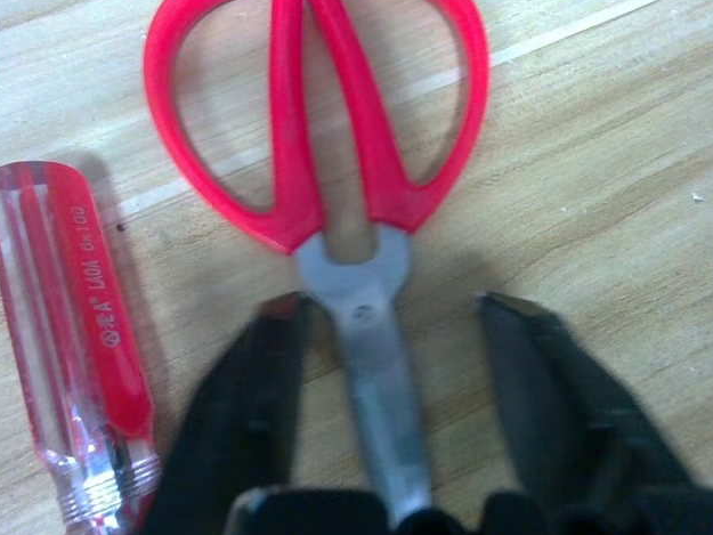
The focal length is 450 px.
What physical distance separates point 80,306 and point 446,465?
85 millimetres

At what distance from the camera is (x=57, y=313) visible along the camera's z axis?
90 mm

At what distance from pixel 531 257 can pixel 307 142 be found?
0.06 metres

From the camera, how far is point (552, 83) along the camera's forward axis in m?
0.12

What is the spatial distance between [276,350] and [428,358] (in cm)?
3.7

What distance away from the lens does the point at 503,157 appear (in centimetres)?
11.5

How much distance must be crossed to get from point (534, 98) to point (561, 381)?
0.08m

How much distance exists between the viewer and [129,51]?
12.1 cm

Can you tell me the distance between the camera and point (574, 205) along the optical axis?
11.2 cm

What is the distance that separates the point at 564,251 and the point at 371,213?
48 mm

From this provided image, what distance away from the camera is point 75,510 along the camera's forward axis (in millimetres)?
83

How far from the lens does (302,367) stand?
9.9cm

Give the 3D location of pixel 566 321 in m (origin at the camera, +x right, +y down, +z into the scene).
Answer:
(0.049, 0.013, 0.106)

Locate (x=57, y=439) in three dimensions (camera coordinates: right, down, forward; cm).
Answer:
(-5.7, 3.3, 8.5)

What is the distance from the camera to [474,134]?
0.371 ft

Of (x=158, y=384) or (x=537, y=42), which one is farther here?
(x=537, y=42)

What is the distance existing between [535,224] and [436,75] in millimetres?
47

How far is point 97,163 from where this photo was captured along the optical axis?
115mm

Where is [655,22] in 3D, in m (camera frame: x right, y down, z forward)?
(0.084, -0.069, 0.125)
